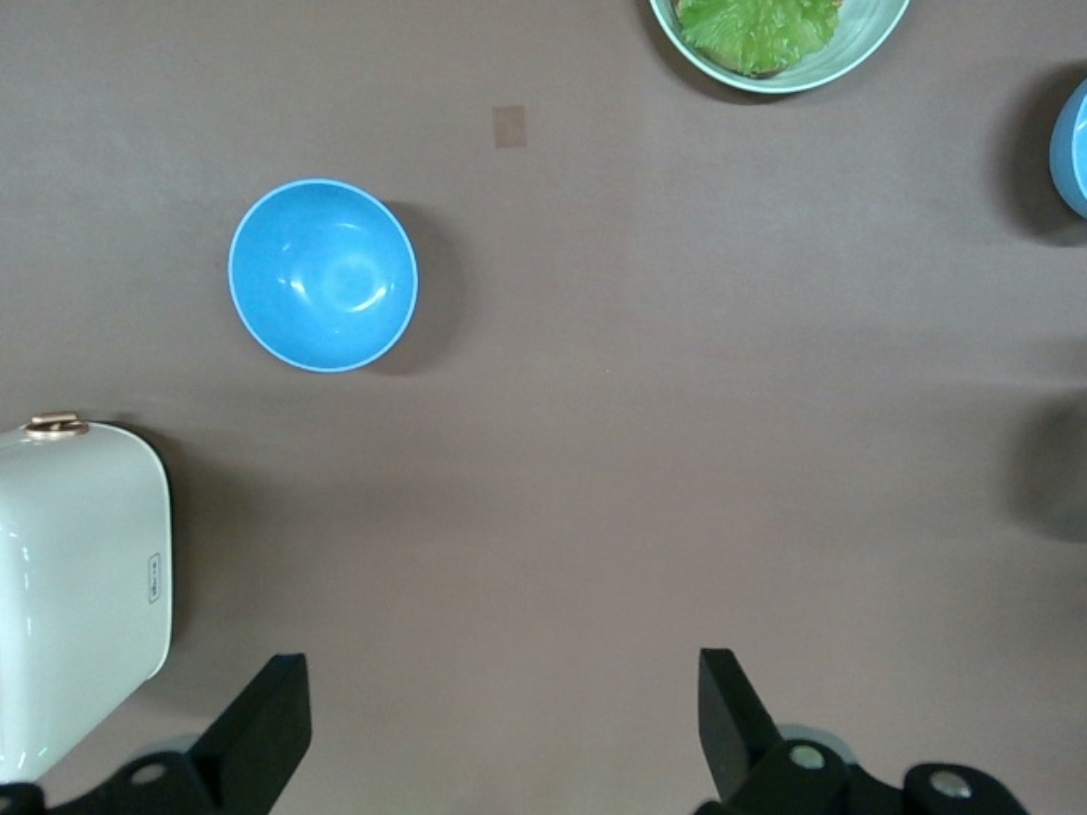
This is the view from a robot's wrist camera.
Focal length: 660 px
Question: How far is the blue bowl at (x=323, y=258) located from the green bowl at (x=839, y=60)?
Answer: 15.9 inches

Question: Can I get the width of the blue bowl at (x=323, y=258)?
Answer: 5.2 inches

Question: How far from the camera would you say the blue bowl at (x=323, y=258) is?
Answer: 19.7 inches

